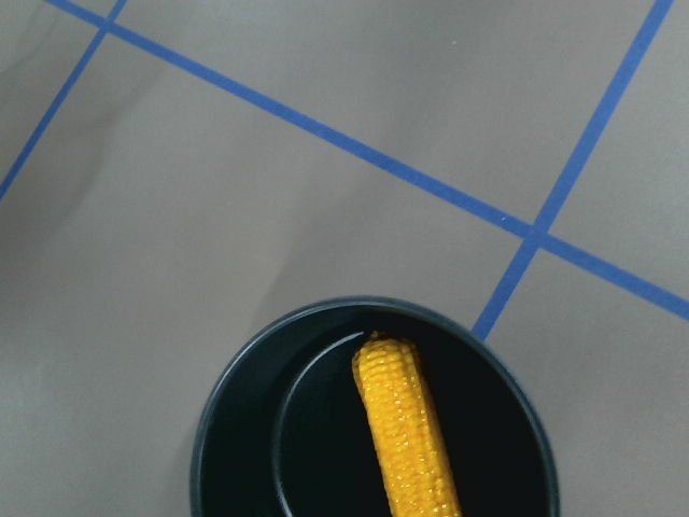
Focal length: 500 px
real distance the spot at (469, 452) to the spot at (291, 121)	0.257 m.
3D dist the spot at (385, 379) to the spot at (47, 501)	0.282 m.
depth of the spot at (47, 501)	0.364 m.
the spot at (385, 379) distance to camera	0.272 m.
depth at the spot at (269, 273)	0.352 m.
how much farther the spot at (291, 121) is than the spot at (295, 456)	0.053 m.
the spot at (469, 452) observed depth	0.289 m.
